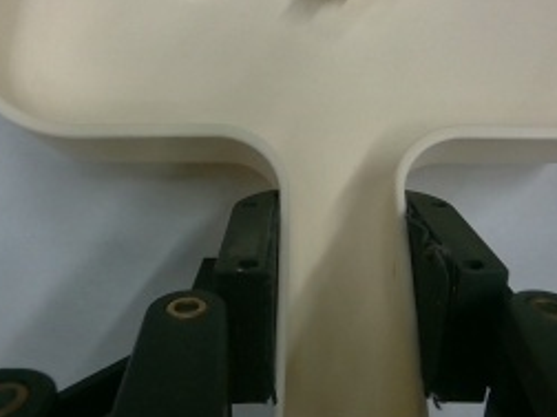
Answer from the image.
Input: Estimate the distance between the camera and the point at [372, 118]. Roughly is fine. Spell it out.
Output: twelve centimetres
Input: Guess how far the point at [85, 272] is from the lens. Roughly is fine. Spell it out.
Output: thirteen centimetres
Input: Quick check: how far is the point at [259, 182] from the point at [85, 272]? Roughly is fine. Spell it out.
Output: five centimetres
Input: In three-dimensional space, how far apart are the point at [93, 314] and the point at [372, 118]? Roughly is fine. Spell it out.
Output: nine centimetres
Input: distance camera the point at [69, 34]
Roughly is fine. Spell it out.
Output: thirteen centimetres
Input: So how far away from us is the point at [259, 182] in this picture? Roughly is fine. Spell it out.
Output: twelve centimetres
